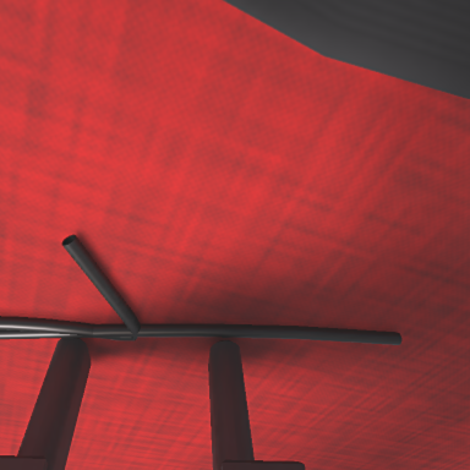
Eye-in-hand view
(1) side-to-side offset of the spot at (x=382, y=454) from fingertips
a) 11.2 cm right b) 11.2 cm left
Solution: a) 11.2 cm right
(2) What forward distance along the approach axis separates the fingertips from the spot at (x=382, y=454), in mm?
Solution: 5 mm
